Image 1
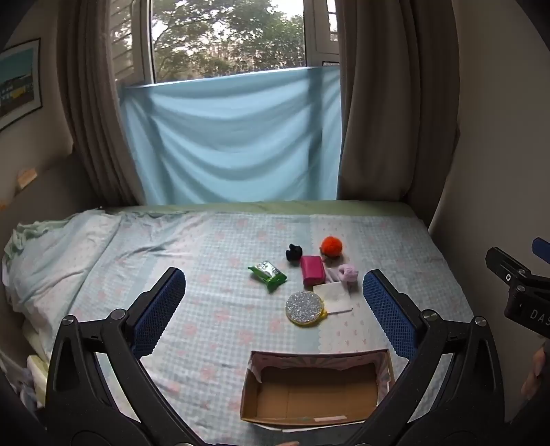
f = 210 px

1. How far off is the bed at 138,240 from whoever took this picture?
roughly 32.8 inches
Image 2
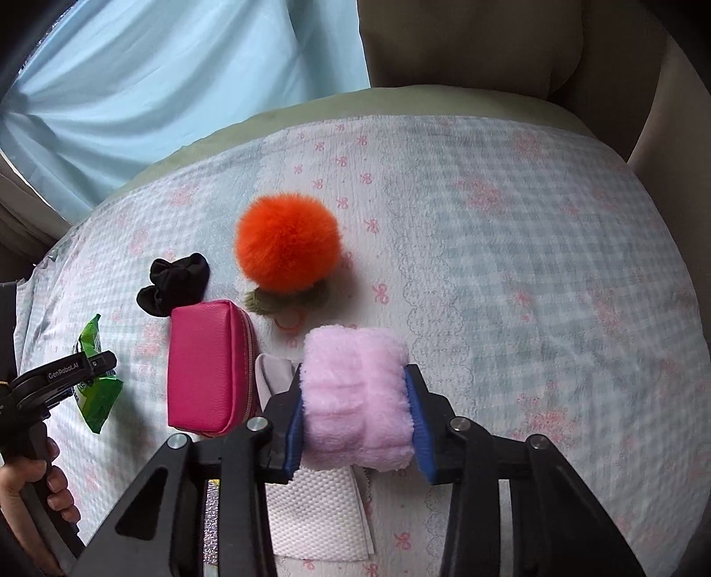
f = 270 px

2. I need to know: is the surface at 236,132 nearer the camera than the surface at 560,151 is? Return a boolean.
false
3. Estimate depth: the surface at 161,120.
roughly 17.3 inches
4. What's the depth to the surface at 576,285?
roughly 6.4 inches
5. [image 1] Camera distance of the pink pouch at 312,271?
roughly 25.0 inches
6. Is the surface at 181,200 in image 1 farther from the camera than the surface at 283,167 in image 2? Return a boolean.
true
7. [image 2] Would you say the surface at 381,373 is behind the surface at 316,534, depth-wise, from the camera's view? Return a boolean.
false
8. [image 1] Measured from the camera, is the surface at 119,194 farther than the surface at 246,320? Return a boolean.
true
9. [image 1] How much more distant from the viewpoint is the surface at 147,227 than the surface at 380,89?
roughly 10.2 inches
